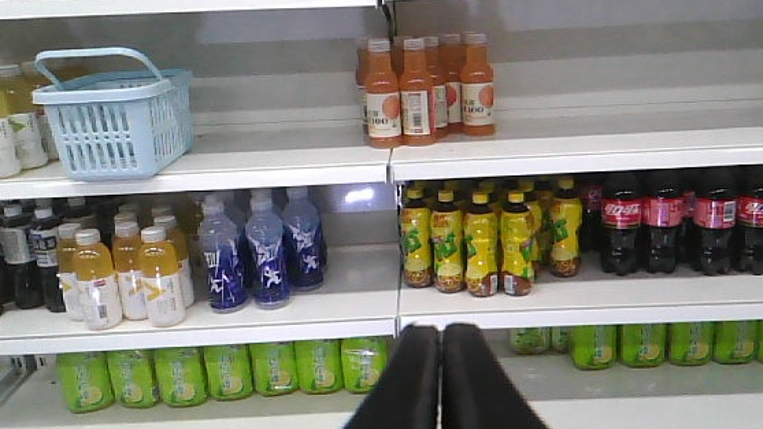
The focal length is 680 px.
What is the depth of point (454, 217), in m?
1.29
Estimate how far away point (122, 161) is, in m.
1.12
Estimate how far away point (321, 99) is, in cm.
147.5
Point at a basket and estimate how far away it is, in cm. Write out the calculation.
Location: (119, 124)
Endpoints: (49, 115), (190, 111)
Size in pixels = sqrt((190 - 49)^2 + (115 - 111)^2) = 141 px
Actual size ≈ 24.6 cm
Depth = focal length * actual size / size in pixels = 680 * 24.6 / 141 = 118.6 cm
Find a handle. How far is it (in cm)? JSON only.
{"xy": [114, 51], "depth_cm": 107.4}
